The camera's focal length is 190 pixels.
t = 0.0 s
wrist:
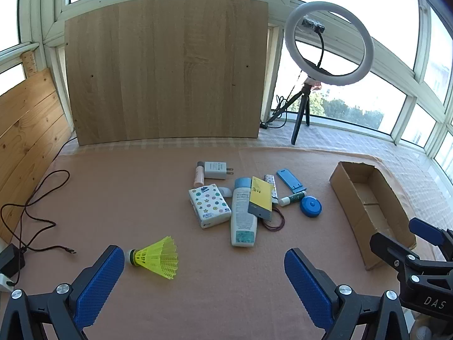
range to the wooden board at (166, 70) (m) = 0.410
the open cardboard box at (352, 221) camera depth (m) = 0.326
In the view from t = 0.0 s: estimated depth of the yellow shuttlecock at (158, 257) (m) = 0.238
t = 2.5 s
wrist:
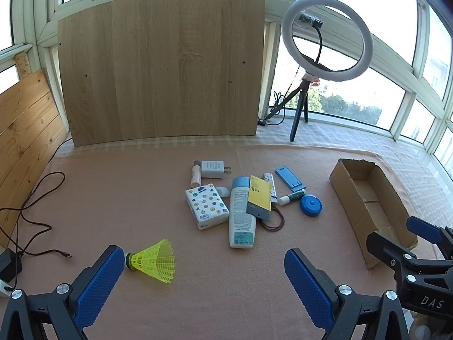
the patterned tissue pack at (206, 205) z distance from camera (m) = 0.323
